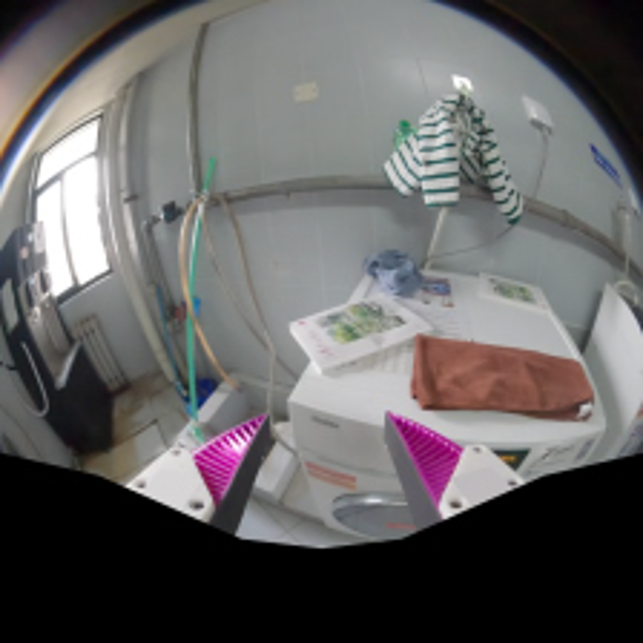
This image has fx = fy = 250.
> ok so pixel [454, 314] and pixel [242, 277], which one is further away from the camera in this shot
pixel [242, 277]
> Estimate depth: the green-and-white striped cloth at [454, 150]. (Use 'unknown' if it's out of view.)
0.392 m
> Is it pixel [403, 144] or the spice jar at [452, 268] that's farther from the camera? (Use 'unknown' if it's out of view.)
unknown
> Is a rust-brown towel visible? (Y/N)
Y
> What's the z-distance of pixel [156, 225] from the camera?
1.162 m
